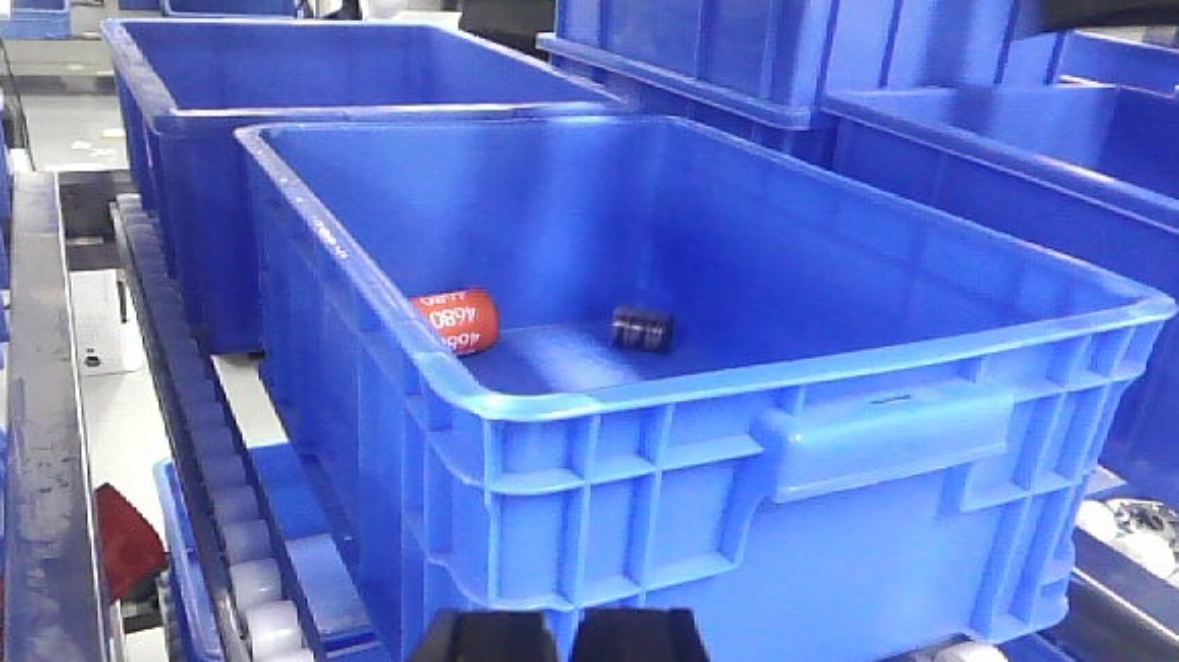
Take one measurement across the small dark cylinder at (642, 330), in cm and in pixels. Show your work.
True size ~ 4.5 cm
Opposite edges: (612, 327), (673, 333)
Size in the image = sqrt((673 - 612)**2 + (333 - 327)**2) = 61 px
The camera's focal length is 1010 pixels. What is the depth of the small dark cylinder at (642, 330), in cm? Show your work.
Distance from the camera = focal length * true size / size in the image = 1010 * 4.5 / 61 = 74.5 cm
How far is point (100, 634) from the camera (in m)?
0.41
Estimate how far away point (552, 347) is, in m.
0.74
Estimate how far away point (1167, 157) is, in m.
0.89
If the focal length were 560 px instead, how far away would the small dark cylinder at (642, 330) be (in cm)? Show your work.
Distance from the camera = focal length * true size / size in the image = 560 * 4.5 / 61 = 41.3 cm
